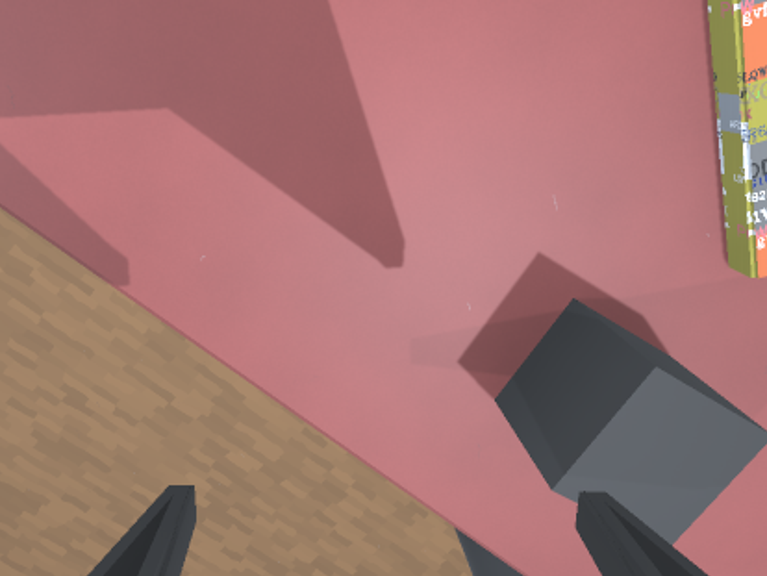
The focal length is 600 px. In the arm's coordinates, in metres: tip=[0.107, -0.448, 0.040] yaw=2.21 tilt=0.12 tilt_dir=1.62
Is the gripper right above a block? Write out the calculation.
Block: at (627, 423)
Where the gripper would land: (342, 340)
Offset right in the image ≈ 0.060 m
Offset up in the image ≈ -0.003 m
Image right, in the arm's axes = (cos(yaw), sin(yaw)) = (cos(2.21), sin(2.21)) = (-0.597, 0.803)
Image up, in the arm's axes = (-sin(yaw), cos(yaw)) = (-0.803, -0.597)
Move = offset right × image right + offset up × image up = 0.060 × (-0.597, 0.803) + (-0.003) × (-0.803, -0.597) = (-0.033, 0.050) m
Target = tip + move = (0.107, -0.448) + (-0.033, 0.050) = (0.074, -0.398) m
Distance to move = √((-0.033)² + 0.050²) = 0.060 m
Lined up (within 0.02 m)? 0.060 ≥ 0.02, so no
